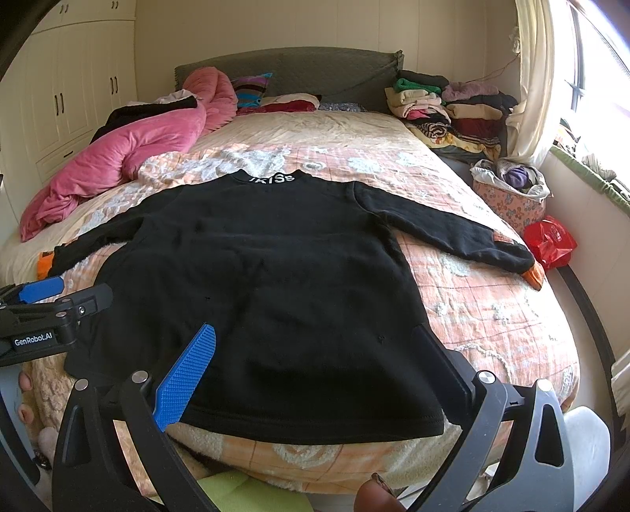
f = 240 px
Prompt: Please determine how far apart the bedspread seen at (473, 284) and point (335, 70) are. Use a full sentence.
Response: Measured point to point, the bedspread seen at (473, 284) and point (335, 70) are 206.9 cm apart.

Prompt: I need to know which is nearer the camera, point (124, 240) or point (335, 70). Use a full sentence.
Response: Of point (124, 240) and point (335, 70), the camera is closer to point (124, 240).

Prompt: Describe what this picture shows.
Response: A long-sleeved black top is spread out flat on a bed in a bedroom, with black gripper jaws in the foreground and piles of folded clothes near a window.

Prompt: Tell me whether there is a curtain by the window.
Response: Yes, there is.

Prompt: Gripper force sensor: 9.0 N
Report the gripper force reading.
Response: 9.0 N

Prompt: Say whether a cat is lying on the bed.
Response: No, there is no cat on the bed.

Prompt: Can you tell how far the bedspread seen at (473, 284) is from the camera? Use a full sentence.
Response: The camera is separated from the bedspread seen at (473, 284) by 26.9 cm.

